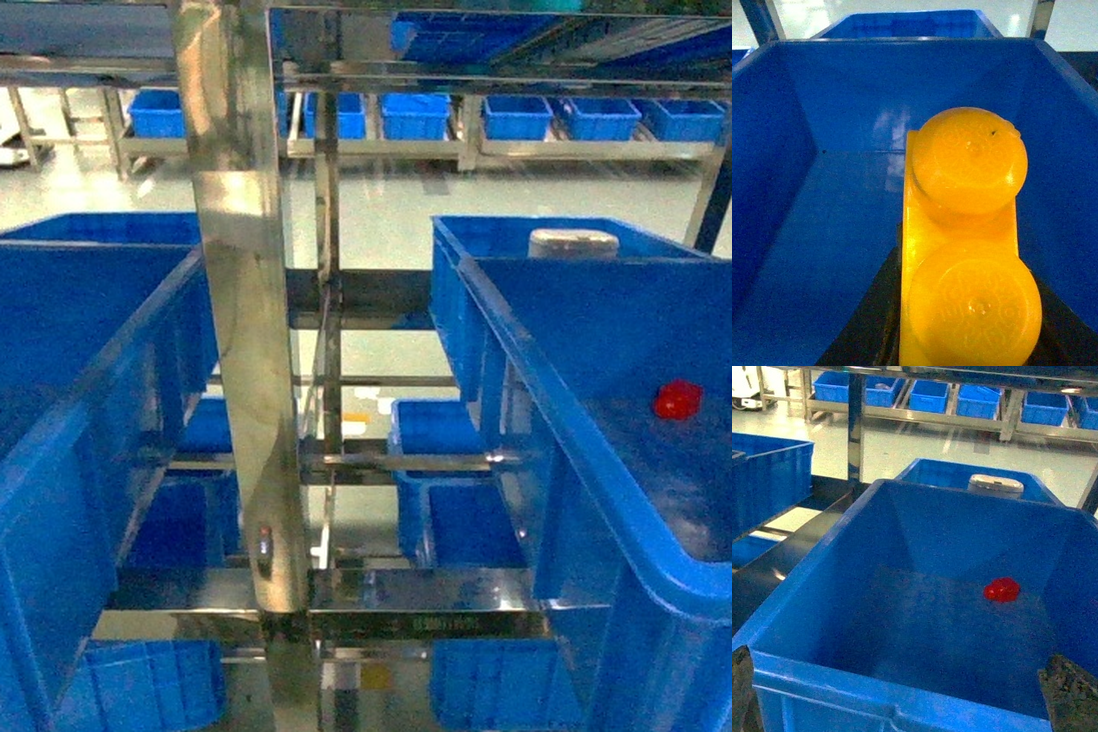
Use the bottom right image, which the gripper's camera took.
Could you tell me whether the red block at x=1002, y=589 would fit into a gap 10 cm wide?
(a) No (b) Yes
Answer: b
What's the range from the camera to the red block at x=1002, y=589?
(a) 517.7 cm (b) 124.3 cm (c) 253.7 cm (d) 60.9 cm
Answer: d
